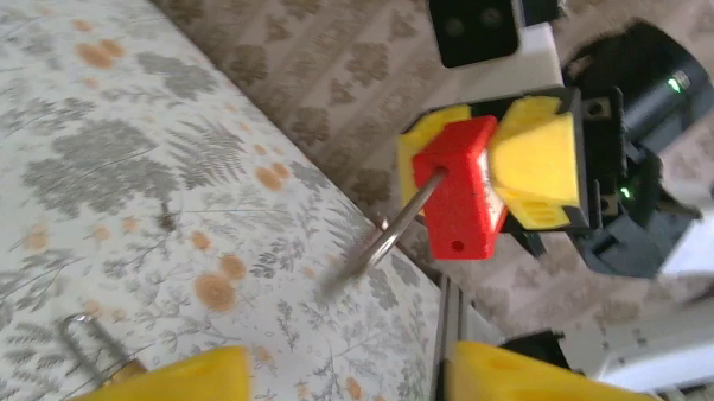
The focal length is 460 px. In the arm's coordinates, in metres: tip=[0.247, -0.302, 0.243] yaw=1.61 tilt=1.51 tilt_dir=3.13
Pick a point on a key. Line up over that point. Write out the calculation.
Key: pixel (458, 189)
Spot straight below the gripper: below the picture
Error right in the picture ≈ 0.025 m
Error up in the picture ≈ 0.065 m
Picture right, in the arm's axes = (cos(yaw), sin(yaw)) = (cos(1.61), sin(1.61)) = (-0.039, 0.999)
Picture up, in the arm's axes = (-sin(yaw), cos(yaw)) = (-0.999, -0.039)
Move = error right × picture right + error up × picture up = 0.025 × (-0.039, 0.999) + 0.065 × (-0.999, -0.039) = (-0.066, 0.022) m
Target = tip + move = (0.247, -0.302) + (-0.066, 0.022) = (0.181, -0.280) m
Distance to move = √((-0.066)² + 0.022²) = 0.070 m
Lined up already (within 0.02 m)? 0.070 ≥ 0.02, so no
